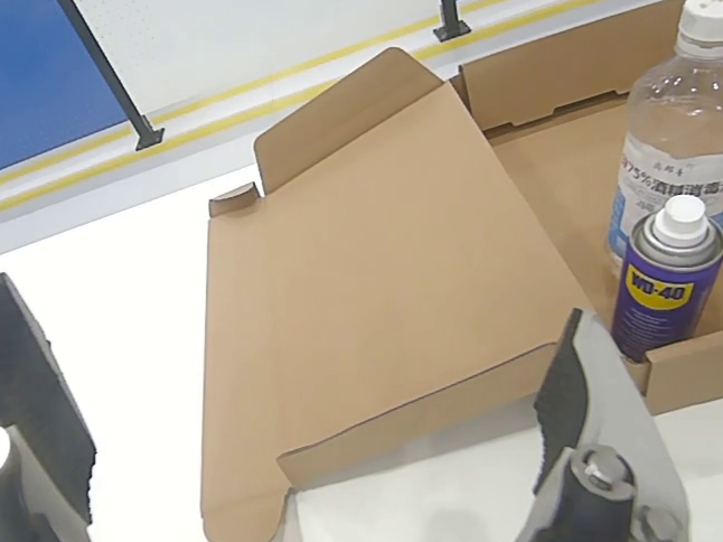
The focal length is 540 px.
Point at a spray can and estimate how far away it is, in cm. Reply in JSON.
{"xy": [674, 248], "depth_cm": 25.5}
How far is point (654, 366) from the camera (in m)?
0.262
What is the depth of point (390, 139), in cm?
47.3
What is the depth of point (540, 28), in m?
2.129
